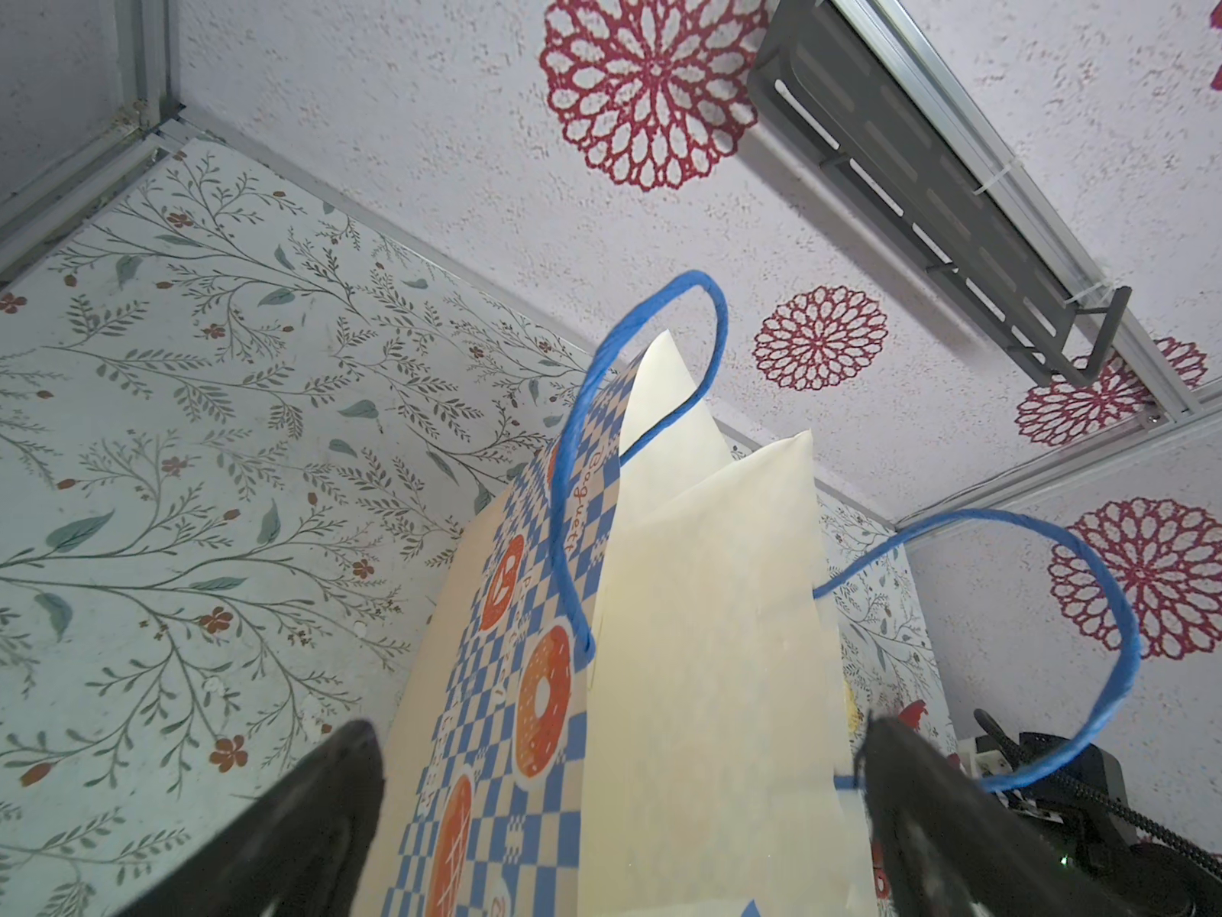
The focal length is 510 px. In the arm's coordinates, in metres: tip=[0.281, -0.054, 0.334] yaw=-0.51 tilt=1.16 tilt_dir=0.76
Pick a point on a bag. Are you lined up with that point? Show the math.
Bag: at (573, 769)
Spot straight below the gripper: (319, 813)
Offset right in the image ≈ 0.024 m
Offset up in the image ≈ 0.003 m
Image right, in the arm's axes = (cos(yaw), sin(yaw)) = (cos(-0.51), sin(-0.51)) = (0.873, -0.488)
Image up, in the arm's axes = (-sin(yaw), cos(yaw)) = (0.488, 0.873)
Move = offset right * image right + offset up * image up = 0.024 * (0.873, -0.488) + 0.003 * (0.488, 0.873) = (0.022, -0.009) m
Target = tip + move = (0.281, -0.054) + (0.022, -0.009) = (0.303, -0.063) m
Length of the move = sqrt(0.022^2 + (-0.009)^2) = 0.024 m
Lined up (within 0.02 m)? 0.024 >= 0.02, so no
